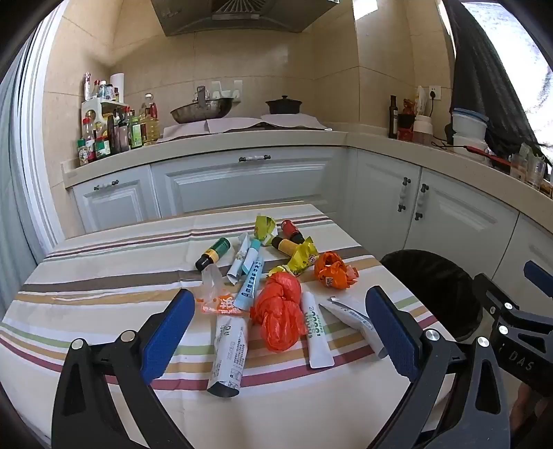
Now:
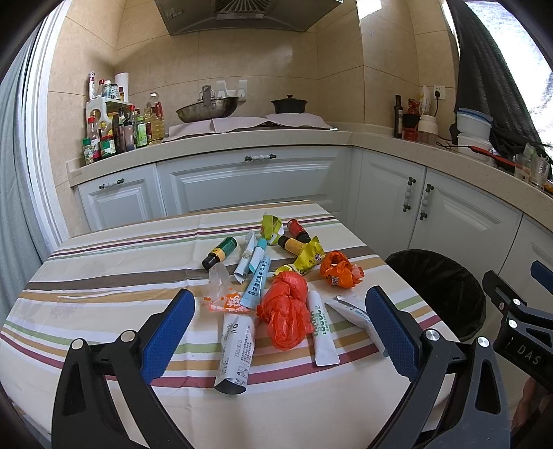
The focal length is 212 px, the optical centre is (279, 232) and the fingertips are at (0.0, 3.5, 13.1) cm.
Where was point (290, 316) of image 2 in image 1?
[284, 318]
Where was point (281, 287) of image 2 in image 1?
[274, 288]
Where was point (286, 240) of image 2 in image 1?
[279, 241]
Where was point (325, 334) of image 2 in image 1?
[319, 336]
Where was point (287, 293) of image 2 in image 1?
[280, 294]
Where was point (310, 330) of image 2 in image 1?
[304, 332]
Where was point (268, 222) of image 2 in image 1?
[261, 223]
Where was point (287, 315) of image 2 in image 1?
[280, 317]
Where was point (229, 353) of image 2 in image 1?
[221, 355]
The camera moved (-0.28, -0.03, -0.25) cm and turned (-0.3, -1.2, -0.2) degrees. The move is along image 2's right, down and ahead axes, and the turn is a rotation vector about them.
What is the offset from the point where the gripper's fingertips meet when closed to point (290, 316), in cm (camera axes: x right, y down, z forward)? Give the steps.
Same point in image 1: (284, 318)
Lens distortion: small
With the camera's turn undone = (284, 318) rotated by (0.3, 1.2, 0.2) degrees = (288, 317)
Parallax in x = 288 - 290 = -2 px, too small to triangulate
Estimated depth ≈ 18.1 cm
Right of the camera ≈ 1.0 cm
Down from the camera ≈ 7.6 cm
Offset = (right, down, depth) - fingertips = (1.0, 7.6, 18.1) - (0.0, 3.5, 13.1) = (1.0, 4.1, 5.0) cm
Between the fingers? no
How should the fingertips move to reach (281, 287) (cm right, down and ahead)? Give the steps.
Same point in image 1: (274, 288)
Lens distortion: small
With the camera's turn undone = (274, 288) rotated by (0.3, 1.2, 0.2) degrees = (278, 287)
Parallax in x = 278 - 281 = -3 px, too small to triangulate
Estimated depth ≈ 21.2 cm
Right of the camera = (x - centre x) * depth / focal length = (281 - 279) * 21.2 / 212 = 0.2 cm
Down from the camera = (y - centre y) * depth / focal length = (287 - 232) * 21.2 / 212 = 5.5 cm
Offset = (right, down, depth) - fingertips = (0.2, 5.5, 21.2) - (0.0, 3.5, 13.1) = (0.2, 2.0, 8.1) cm
Between the fingers? no
